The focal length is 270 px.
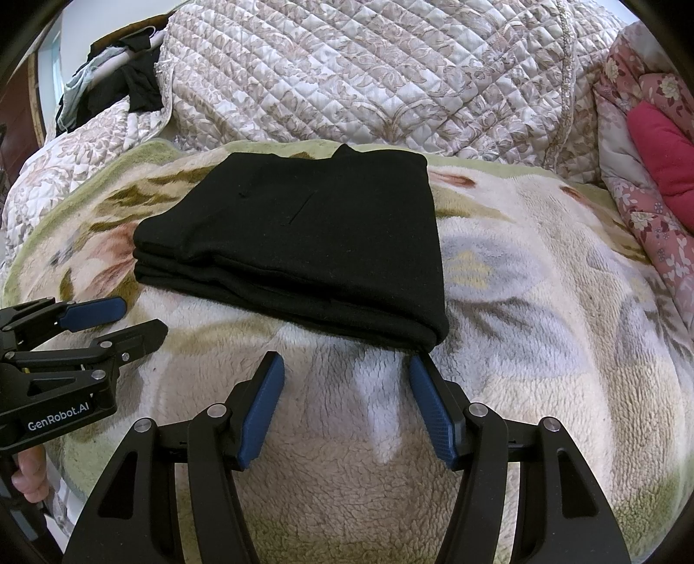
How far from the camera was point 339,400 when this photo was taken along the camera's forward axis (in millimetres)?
105

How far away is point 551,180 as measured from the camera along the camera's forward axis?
9.66 inches

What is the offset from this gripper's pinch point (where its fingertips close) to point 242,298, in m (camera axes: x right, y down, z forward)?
(-0.055, -0.033, 0.002)

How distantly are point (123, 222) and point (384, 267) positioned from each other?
0.324 meters

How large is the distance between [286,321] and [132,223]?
0.274 metres

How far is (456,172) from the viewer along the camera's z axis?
28.2 centimetres

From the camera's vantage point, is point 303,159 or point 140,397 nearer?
point 140,397

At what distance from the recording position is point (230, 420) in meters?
0.069

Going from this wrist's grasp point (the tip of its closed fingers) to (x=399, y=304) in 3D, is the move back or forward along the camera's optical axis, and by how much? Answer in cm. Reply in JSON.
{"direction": "back", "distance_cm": 2.0}

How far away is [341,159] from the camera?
0.230 meters

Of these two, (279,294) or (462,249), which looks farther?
(462,249)

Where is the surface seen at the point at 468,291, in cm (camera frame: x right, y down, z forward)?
(7.4, 0.0, 14.8)

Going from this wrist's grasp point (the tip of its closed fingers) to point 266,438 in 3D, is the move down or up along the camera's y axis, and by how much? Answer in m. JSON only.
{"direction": "down", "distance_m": 0.023}

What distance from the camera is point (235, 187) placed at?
0.657 feet

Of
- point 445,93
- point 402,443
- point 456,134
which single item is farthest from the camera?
point 456,134

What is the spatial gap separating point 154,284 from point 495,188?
1.120ft

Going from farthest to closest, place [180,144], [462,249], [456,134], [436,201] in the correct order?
[180,144] > [456,134] > [436,201] > [462,249]

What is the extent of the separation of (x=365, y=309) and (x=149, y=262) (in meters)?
0.148

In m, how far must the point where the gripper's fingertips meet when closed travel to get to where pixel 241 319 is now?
0.061

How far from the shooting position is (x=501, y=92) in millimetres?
271

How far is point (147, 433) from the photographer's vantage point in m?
0.055

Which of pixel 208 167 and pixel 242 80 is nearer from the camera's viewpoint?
pixel 208 167

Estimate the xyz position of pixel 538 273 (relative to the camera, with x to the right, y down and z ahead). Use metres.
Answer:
(0.138, -0.012, 0.153)

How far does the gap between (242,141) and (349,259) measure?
0.388m

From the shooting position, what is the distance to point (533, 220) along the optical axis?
8.36 inches

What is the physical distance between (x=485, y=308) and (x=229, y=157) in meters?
0.263

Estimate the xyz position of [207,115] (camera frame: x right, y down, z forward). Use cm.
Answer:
(-27.0, -34.1, 38.5)
